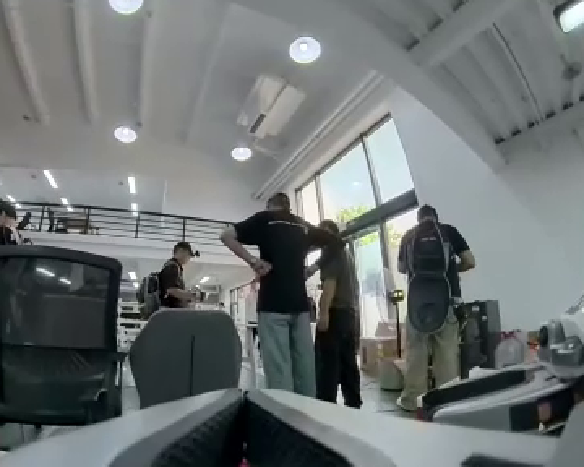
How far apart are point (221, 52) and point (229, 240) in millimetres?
4952

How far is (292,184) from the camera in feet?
24.09

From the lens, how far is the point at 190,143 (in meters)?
6.62

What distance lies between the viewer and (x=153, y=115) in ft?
18.28

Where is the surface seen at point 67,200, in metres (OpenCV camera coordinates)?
(-5.958, -1.149, 4.977)

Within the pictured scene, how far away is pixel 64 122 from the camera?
4624 millimetres

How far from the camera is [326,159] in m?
6.38

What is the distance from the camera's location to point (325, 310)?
1.67 metres

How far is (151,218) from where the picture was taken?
235.63 inches

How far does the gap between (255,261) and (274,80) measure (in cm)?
484.1

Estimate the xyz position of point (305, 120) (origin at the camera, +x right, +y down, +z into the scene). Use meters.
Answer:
(0.416, -2.944, 6.333)

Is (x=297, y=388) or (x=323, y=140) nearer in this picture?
(x=297, y=388)

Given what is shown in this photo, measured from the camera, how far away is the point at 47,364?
1.602 feet

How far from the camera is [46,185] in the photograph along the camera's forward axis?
15.077 feet

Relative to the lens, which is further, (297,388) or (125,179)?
(125,179)

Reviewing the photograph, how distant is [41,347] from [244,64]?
5863 mm

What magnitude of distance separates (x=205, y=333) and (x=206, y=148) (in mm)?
7160

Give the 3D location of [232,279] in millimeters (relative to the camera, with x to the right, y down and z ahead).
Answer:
(-1784, 1396, 7174)

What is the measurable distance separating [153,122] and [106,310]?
677.8 centimetres

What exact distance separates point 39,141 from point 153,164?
323.6cm

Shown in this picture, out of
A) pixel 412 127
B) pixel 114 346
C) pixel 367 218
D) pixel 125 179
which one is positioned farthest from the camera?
pixel 125 179

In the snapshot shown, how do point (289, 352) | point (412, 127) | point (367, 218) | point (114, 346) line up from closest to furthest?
point (114, 346)
point (289, 352)
point (412, 127)
point (367, 218)

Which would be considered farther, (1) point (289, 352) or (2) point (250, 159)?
(2) point (250, 159)
